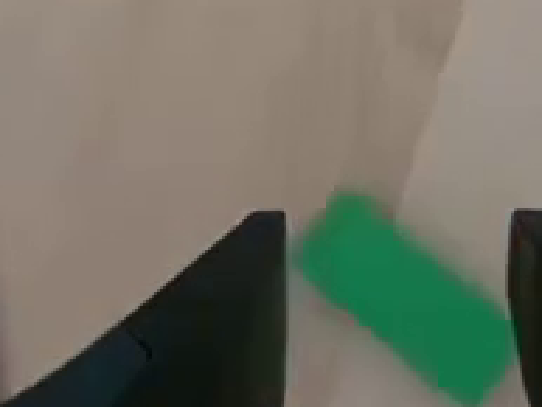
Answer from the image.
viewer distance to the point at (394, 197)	194mm
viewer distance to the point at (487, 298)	189mm
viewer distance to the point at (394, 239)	188mm
